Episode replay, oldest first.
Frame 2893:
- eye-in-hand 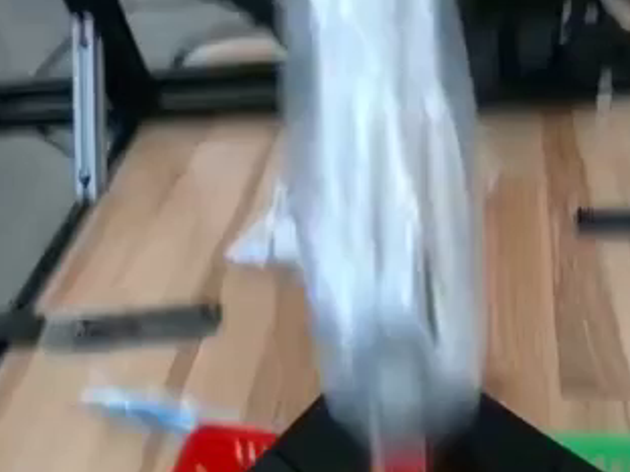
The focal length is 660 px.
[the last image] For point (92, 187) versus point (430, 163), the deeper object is point (92, 187).
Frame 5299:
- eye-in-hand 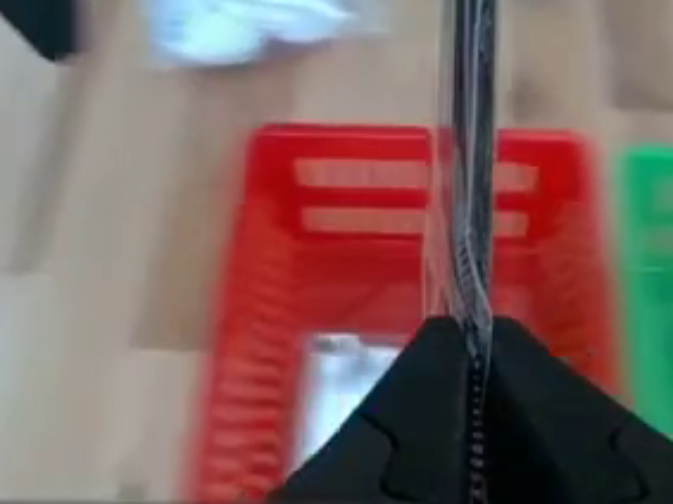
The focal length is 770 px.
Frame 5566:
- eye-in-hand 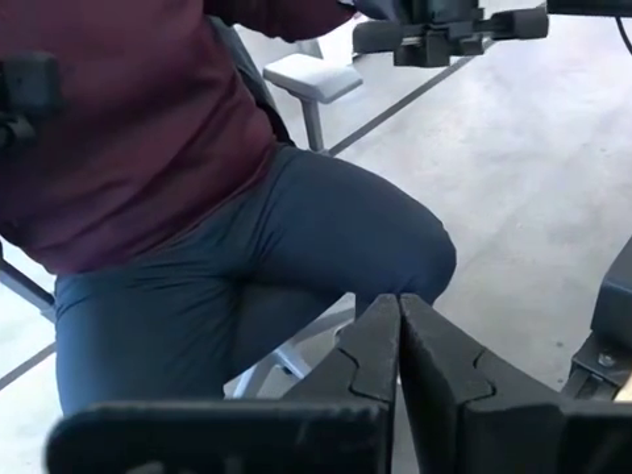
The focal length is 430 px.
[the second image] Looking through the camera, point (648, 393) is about 204 millimetres away.
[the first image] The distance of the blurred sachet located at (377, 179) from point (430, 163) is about 7 millimetres.
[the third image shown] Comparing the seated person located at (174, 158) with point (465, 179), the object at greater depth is point (465, 179).
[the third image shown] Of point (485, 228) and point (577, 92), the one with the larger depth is point (577, 92).
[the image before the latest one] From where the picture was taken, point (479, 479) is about 90 millimetres away.
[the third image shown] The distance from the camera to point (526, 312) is 1132 millimetres.
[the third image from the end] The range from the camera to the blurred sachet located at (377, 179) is 86 millimetres.
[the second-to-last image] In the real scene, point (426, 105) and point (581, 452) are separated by 266 millimetres, point to point.
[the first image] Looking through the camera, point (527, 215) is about 453 millimetres away.
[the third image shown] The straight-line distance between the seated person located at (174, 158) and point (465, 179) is 1307 millimetres.
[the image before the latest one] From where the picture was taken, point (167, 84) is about 335 millimetres away.
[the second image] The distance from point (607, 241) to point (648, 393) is 46 millimetres.
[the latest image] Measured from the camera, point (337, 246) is 647 millimetres away.
